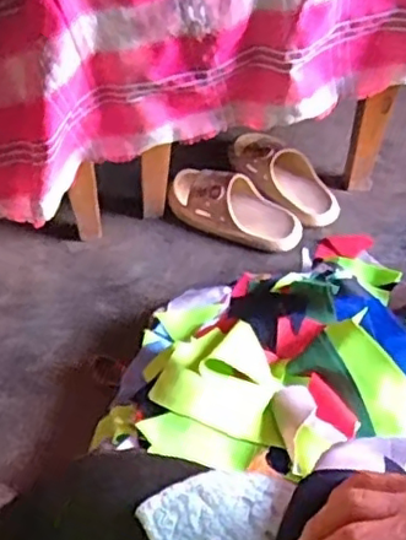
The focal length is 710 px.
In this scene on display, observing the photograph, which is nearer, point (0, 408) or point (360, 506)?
point (360, 506)

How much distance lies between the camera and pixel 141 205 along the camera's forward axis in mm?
1150

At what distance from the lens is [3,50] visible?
30.25 inches

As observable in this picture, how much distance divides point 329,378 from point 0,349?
0.44 metres

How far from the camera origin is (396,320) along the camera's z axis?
910 millimetres

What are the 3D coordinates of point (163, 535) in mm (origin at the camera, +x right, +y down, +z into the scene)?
(-23, 158, 441)

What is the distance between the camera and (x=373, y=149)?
1246 millimetres

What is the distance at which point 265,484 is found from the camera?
0.48 metres

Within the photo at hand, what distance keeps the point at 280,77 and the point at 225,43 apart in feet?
0.25

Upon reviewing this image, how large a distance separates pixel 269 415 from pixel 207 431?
0.07m

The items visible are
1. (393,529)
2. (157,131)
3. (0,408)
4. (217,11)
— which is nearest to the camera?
(393,529)

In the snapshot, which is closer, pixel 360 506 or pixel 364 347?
pixel 360 506

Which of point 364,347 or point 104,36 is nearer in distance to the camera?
point 104,36

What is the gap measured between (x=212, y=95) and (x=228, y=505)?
1.591ft

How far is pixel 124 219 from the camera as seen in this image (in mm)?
1141

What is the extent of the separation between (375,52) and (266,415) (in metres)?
0.43

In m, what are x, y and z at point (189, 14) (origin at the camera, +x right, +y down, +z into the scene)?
(-0.014, -0.258, 0.698)

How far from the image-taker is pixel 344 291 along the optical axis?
937 millimetres

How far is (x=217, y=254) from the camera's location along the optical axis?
1098 mm

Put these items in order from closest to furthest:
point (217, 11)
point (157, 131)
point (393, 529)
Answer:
point (393, 529)
point (217, 11)
point (157, 131)

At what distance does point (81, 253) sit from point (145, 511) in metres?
0.67

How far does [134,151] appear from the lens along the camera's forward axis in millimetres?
851

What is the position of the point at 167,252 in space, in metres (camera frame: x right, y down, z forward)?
(-0.055, -0.028, 1.101)
